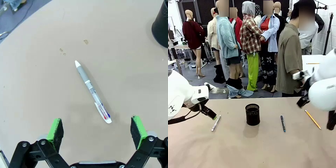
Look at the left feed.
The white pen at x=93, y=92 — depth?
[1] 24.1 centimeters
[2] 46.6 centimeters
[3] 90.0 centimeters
1
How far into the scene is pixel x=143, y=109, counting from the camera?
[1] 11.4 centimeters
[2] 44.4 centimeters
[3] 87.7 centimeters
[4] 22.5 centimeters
4
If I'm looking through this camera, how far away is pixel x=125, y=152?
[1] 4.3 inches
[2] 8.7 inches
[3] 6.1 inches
2
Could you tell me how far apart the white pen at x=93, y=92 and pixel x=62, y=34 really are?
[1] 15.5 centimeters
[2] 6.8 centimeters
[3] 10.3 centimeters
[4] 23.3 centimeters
1
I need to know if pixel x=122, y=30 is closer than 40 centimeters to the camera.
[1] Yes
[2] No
1
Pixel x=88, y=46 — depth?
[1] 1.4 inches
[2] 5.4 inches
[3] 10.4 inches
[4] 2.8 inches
3
